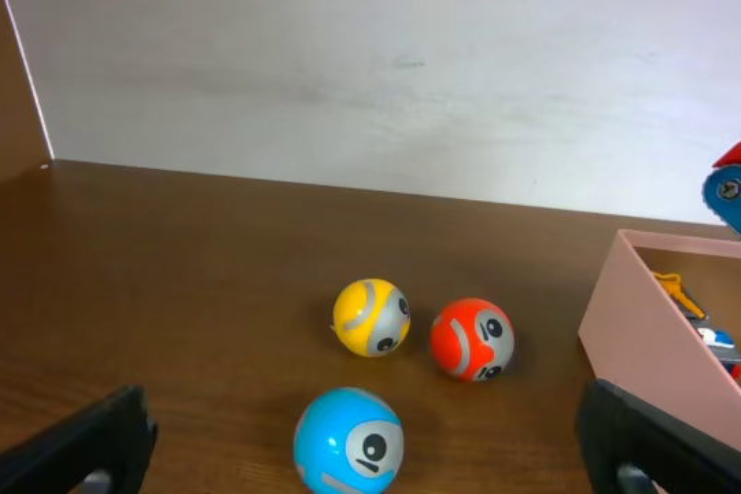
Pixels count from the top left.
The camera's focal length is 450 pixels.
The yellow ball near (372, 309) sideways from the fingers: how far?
Right by 0.2 cm
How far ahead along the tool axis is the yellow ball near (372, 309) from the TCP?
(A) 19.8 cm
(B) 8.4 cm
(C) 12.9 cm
A
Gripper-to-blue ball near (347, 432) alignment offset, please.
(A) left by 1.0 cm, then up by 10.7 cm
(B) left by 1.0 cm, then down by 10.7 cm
B
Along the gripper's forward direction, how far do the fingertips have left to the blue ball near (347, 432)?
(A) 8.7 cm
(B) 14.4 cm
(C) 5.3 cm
A
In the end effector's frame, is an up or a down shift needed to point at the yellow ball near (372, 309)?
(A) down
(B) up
A
